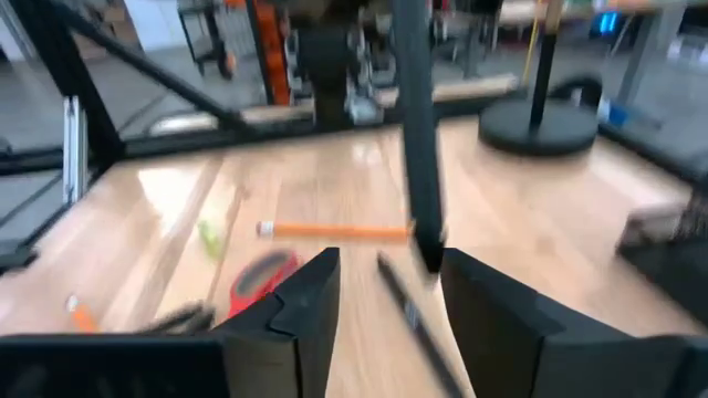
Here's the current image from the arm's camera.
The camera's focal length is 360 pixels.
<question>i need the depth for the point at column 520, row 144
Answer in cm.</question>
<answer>Approx. 45.3 cm</answer>
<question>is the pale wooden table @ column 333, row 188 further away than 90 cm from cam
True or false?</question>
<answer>False</answer>
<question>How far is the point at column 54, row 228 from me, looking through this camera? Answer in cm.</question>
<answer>Approx. 42.6 cm</answer>
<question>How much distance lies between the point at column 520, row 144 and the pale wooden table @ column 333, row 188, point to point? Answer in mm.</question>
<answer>Approx. 243 mm</answer>
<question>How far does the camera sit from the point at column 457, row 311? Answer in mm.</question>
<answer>Approx. 92 mm</answer>
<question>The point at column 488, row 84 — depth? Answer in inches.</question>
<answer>Approx. 26.7 in</answer>
